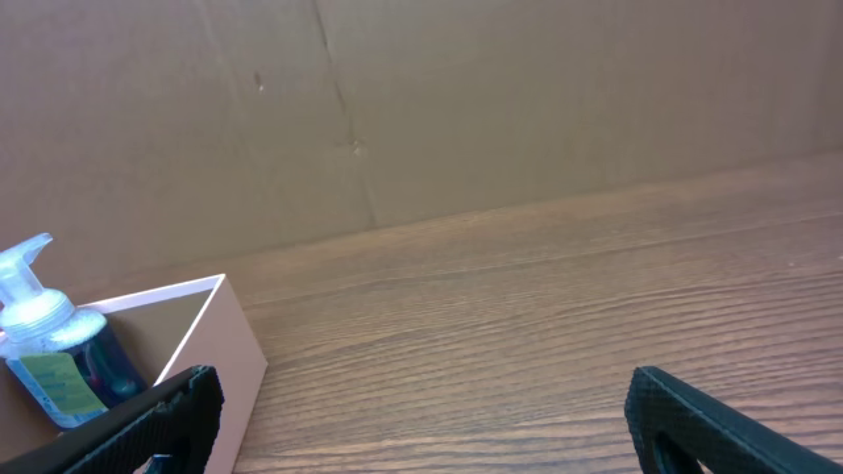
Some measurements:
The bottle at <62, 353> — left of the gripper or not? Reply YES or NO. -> YES.
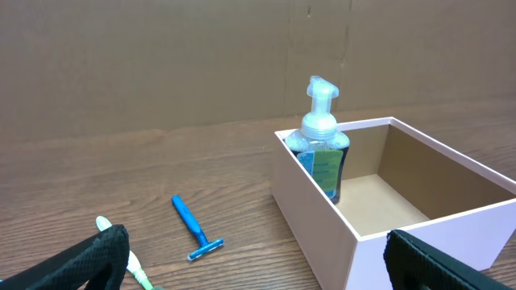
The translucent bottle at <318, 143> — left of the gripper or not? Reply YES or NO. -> NO.
